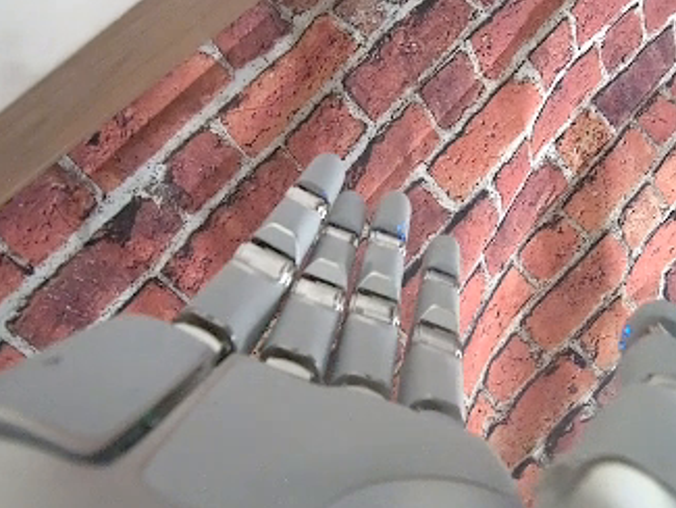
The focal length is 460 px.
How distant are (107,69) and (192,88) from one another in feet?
0.470

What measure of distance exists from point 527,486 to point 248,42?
0.679 m

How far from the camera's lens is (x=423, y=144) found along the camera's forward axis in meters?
0.577

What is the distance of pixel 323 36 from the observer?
58.2 cm

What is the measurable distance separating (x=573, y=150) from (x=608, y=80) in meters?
0.124

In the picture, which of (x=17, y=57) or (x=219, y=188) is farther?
(x=219, y=188)

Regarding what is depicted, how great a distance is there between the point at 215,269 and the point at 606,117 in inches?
24.04

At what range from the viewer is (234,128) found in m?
0.577

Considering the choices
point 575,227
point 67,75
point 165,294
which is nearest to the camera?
point 67,75

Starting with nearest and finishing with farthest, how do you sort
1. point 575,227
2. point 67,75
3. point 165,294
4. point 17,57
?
1. point 17,57
2. point 67,75
3. point 165,294
4. point 575,227

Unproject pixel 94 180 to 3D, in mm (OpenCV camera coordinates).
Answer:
(-259, -72, 548)

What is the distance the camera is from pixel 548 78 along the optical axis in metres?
0.611

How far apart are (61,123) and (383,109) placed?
1.083 feet

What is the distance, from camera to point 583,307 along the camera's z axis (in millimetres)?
639

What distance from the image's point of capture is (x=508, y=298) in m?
0.663

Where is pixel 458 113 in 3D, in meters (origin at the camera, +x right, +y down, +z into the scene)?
(0.158, -0.166, 0.587)

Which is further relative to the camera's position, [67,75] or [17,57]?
[67,75]

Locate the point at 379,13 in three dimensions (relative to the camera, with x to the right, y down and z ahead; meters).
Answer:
(0.056, -0.274, 0.585)

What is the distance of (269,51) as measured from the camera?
58.5cm

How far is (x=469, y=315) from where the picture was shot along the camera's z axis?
24.29 inches

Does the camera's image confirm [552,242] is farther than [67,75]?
Yes

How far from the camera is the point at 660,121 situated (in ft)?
2.272

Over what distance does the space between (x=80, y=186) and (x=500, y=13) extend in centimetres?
54.5
